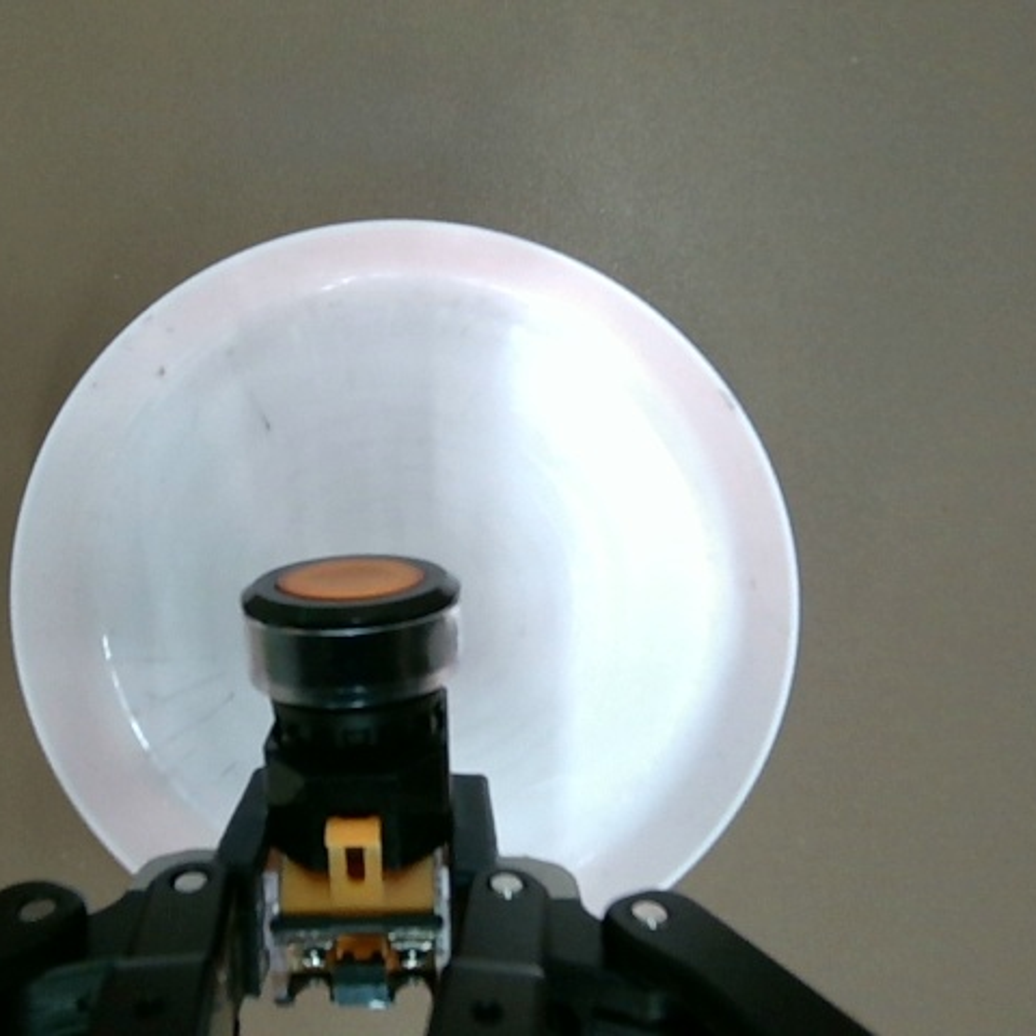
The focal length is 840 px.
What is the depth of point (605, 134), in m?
0.194
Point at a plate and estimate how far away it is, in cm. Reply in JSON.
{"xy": [447, 393], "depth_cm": 20.2}
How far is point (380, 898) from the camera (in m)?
0.129
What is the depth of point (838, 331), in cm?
20.0
